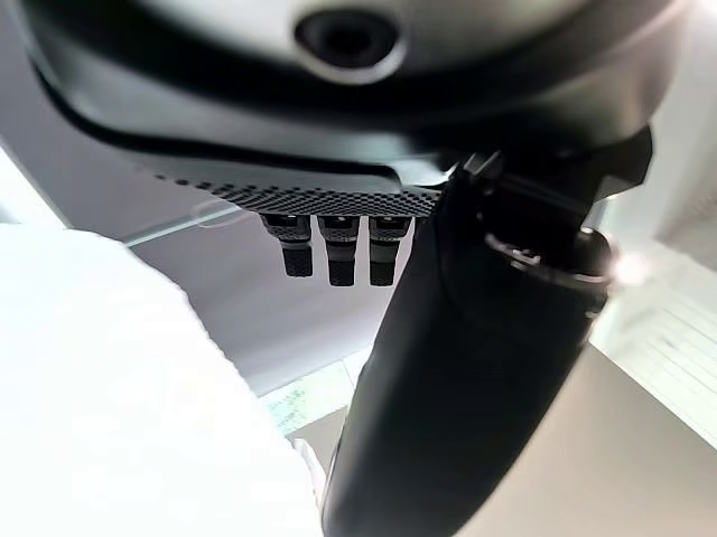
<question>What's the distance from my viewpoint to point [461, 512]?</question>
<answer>about 7.5 centimetres</answer>
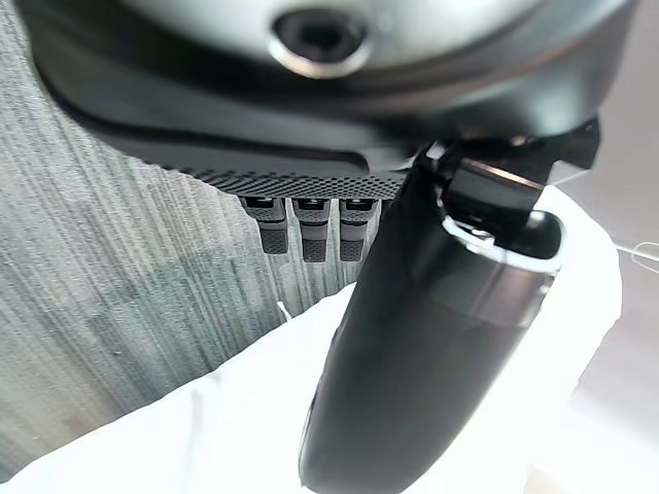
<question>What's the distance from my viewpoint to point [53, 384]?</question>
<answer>about 63.2 centimetres</answer>
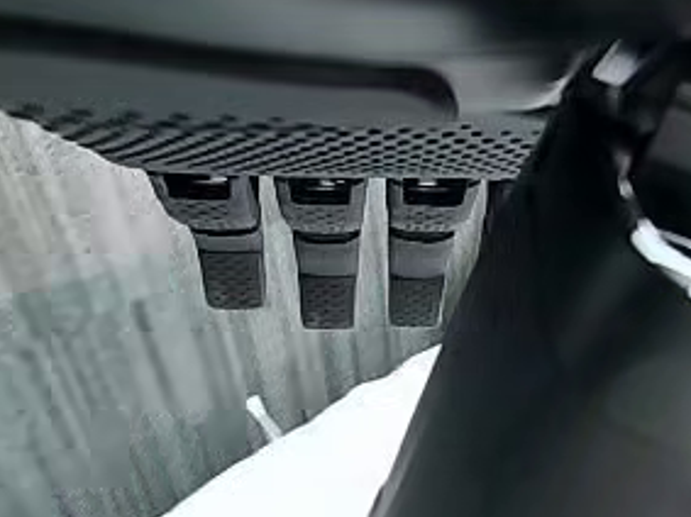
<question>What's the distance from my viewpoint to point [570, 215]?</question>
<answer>about 6.0 centimetres</answer>
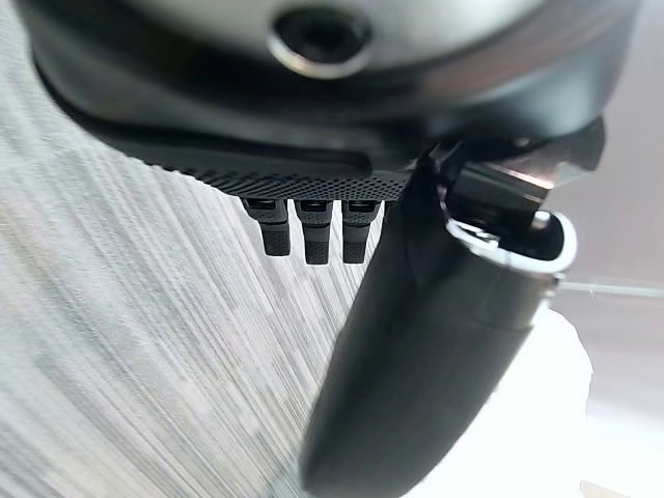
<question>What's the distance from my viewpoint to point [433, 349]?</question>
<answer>about 6.1 centimetres</answer>
